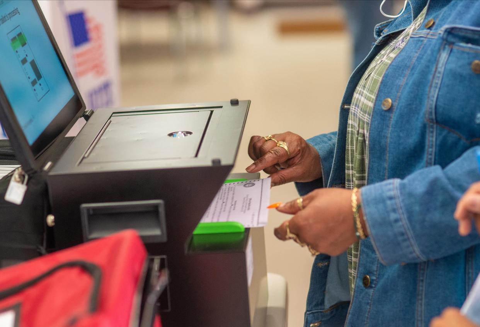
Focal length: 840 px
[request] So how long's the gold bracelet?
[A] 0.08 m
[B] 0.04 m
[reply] A
